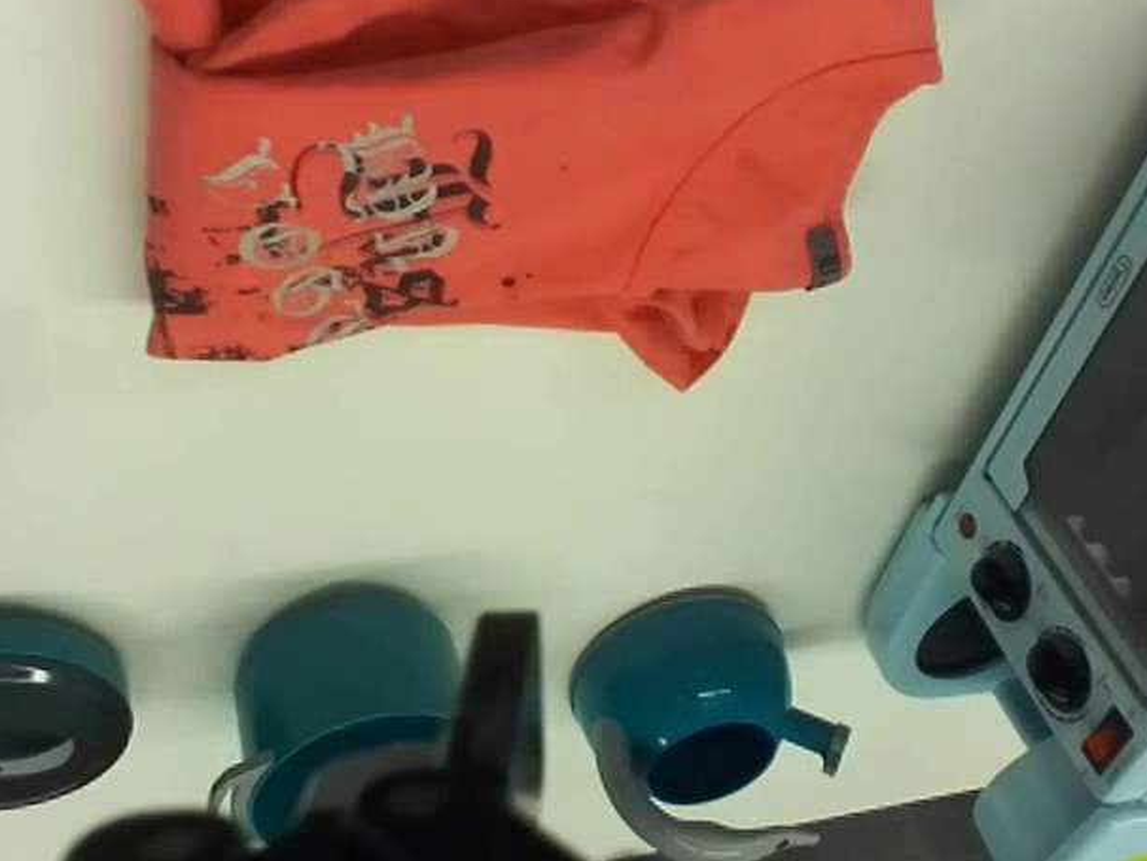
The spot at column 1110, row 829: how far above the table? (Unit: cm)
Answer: 20.4
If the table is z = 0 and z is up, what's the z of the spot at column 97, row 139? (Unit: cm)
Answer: 0.0
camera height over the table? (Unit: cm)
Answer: 42.7
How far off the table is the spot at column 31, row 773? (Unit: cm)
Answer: 3.4
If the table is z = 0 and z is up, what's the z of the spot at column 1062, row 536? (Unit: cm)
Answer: 9.0
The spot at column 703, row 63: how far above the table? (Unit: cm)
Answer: 4.8
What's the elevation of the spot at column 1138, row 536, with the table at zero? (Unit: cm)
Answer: 10.4
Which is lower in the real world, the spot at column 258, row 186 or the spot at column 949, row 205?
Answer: spot at column 949, row 205
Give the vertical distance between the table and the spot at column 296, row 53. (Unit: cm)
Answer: 3.7
